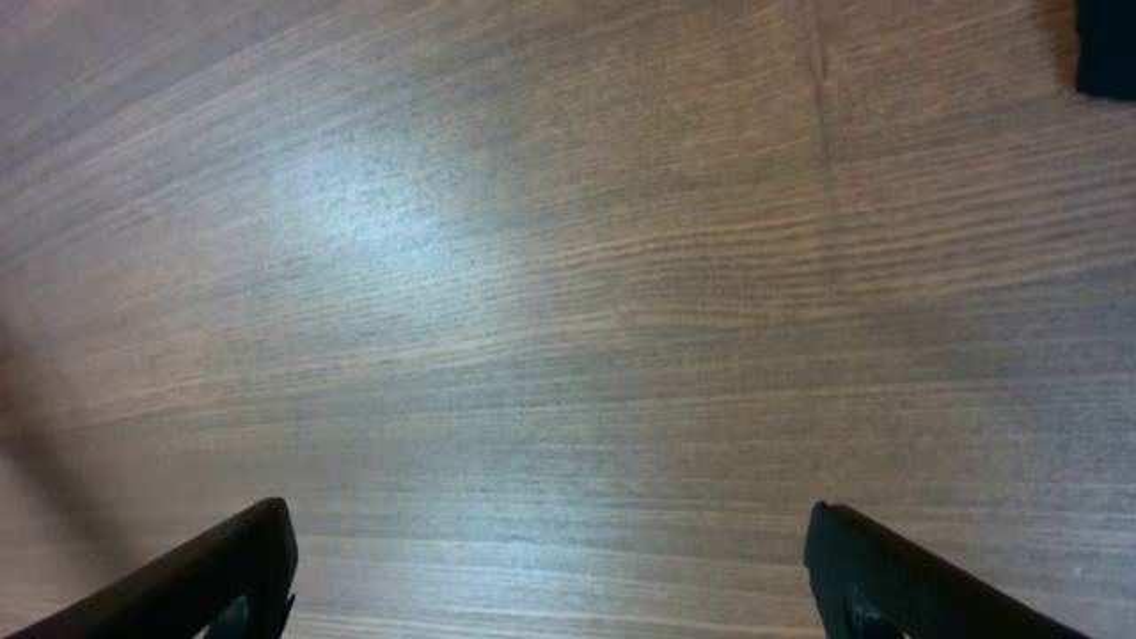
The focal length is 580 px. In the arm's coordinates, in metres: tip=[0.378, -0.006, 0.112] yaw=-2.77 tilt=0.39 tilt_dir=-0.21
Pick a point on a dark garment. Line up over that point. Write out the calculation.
Dark garment: pixel (1103, 82)
Where the gripper would land: (676, 345)
Offset right in the image ~ 0.108 m
Offset up in the image ~ 0.085 m
Image right, in the arm's axes = (cos(yaw), sin(yaw)) = (cos(-2.77), sin(-2.77)) = (-0.932, -0.363)
Image up, in the arm's axes = (-sin(yaw), cos(yaw)) = (0.363, -0.932)
Move = offset right * image right + offset up * image up = 0.108 * (-0.932, -0.363) + 0.085 * (0.363, -0.932) = (-0.070, -0.118) m
Target = tip + move = (0.378, -0.006) + (-0.070, -0.118) = (0.308, -0.124) m
Distance to move = sqrt((-0.070)**2 + (-0.118)**2) = 0.137 m
Lined up before moving (within 0.02 m)? 0.137 >= 0.02, so no
